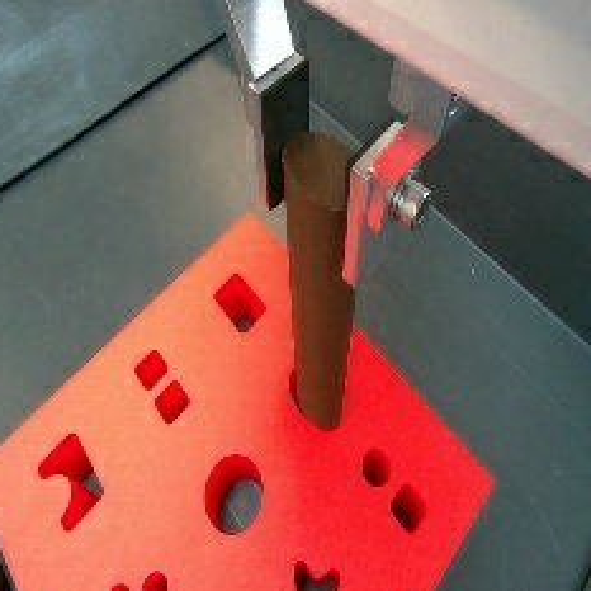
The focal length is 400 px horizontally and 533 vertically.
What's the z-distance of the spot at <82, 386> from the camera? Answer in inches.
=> Approximately 10.4 in.
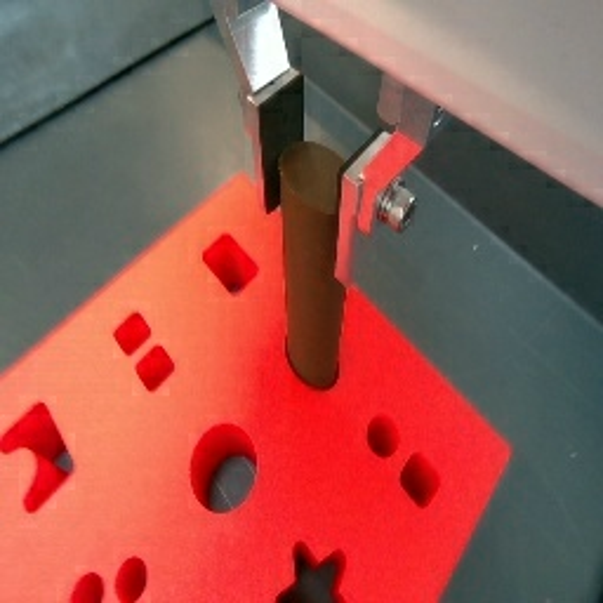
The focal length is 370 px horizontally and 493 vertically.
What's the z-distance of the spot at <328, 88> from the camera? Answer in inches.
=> Approximately 15.5 in.
